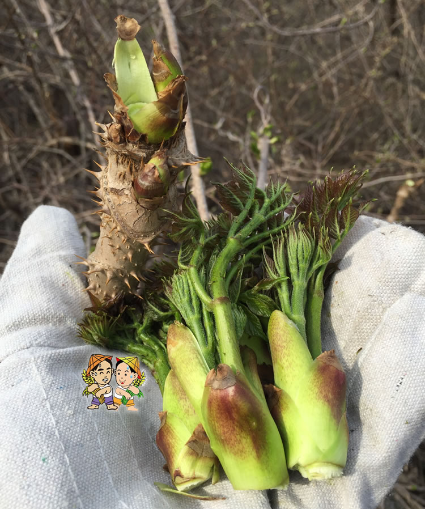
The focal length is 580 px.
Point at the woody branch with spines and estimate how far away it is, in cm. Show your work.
Location: (136, 162)
Opposite edges: (116, 296), (152, 42)
Apparent span = sqrt((152 - 116)^2 + (296 - 42)^2) = 257 px
Real span: about 9.6 cm
Distance = focal length * real span / apparent span = 580 * 9.6 / 257 = 21.7 cm
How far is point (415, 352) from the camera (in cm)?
23.1
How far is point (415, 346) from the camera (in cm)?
23.2
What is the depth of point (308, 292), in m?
0.250
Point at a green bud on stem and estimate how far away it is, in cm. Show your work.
Location: (307, 402)
Opposite edges: (281, 312), (326, 478)
Apparent span = sqrt((326 - 281)^2 + (478 - 312)^2) = 172 px
Real span: about 6.4 cm
Distance = focal length * real span / apparent span = 580 * 6.4 / 172 = 21.6 cm
